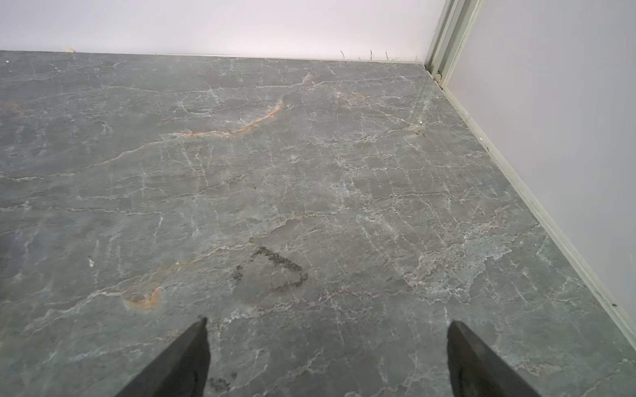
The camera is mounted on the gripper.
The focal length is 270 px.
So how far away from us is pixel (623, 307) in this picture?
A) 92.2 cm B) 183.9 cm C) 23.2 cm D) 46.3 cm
C
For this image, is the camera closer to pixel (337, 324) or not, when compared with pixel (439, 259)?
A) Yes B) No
A
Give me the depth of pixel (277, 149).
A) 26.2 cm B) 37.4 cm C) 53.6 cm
A
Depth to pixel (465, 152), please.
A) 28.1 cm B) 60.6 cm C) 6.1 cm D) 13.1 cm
A
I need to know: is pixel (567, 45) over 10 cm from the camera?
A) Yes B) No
A
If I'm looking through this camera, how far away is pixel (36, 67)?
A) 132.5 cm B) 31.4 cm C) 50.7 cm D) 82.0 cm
B
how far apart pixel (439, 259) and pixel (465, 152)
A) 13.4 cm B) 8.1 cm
A
